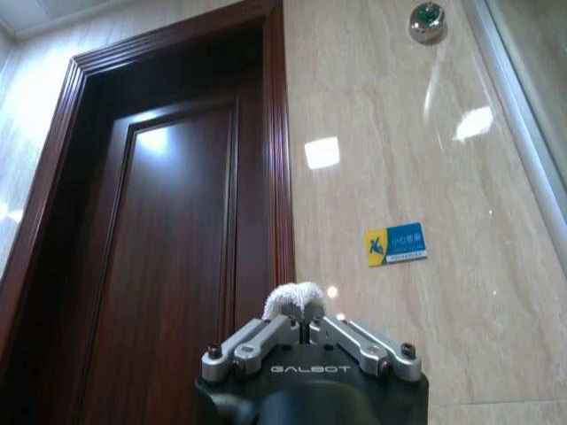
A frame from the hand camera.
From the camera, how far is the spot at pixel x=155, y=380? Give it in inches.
28.6
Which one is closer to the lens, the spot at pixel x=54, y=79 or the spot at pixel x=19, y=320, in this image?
spot at pixel x=19, y=320
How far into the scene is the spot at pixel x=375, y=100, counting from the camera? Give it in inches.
29.4
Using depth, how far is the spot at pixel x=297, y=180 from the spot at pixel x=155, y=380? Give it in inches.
20.9
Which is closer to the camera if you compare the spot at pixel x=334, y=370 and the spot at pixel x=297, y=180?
spot at pixel x=334, y=370
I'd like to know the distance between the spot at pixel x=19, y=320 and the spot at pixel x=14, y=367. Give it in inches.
3.5
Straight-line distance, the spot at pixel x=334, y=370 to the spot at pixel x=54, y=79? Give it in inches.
55.1
